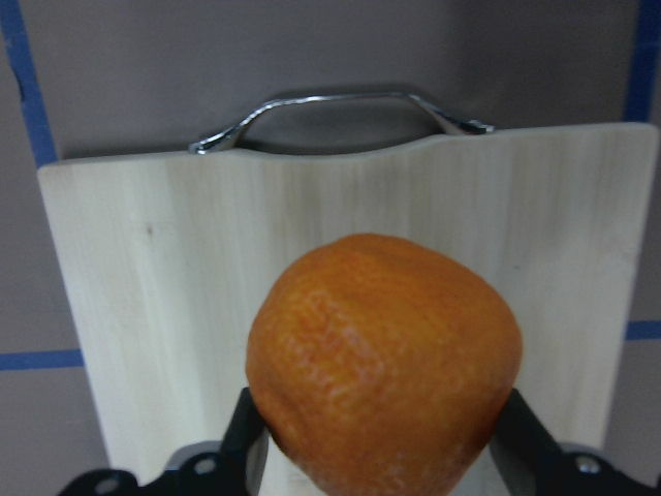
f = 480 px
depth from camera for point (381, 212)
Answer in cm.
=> 19.6
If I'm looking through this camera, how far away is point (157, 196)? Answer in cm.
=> 20.1
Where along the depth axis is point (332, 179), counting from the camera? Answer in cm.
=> 19.3
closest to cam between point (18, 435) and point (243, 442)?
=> point (243, 442)
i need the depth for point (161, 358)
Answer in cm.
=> 22.8
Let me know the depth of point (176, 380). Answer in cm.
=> 23.2
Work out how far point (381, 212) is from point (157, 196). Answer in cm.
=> 9.4
